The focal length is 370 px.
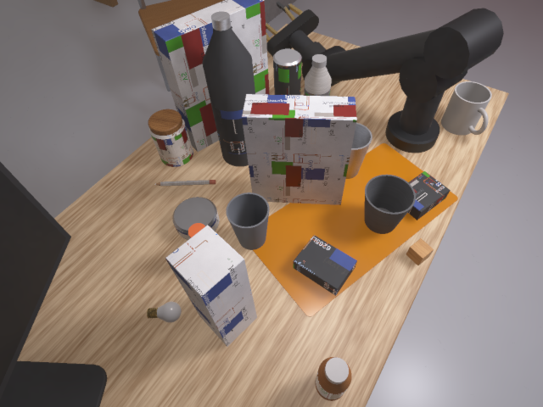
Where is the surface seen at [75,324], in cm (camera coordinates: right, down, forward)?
(-32.8, 20.3, 62.0)

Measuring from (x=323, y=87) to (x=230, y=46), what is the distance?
0.248 m

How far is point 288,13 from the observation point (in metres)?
1.005

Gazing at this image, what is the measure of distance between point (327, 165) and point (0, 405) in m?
0.622

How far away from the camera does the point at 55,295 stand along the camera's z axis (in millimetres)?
653

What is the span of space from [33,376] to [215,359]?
27.7 cm

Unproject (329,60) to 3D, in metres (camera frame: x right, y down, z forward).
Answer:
(0.139, -0.343, 0.877)

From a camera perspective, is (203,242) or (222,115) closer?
(203,242)

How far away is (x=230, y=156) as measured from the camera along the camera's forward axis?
31.17 inches

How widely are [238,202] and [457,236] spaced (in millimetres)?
1156

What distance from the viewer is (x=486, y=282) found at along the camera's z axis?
1.348 meters

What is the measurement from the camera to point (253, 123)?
0.581 metres

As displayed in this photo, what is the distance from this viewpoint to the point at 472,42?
58.1 cm

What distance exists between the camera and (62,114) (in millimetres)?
2011

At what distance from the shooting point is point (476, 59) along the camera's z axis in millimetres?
603

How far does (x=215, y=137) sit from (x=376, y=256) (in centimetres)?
44.6

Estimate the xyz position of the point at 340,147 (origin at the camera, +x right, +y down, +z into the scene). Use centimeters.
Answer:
(11.5, -9.2, 60.8)

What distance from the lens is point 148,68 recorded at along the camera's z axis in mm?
2236

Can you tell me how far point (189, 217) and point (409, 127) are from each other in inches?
19.73
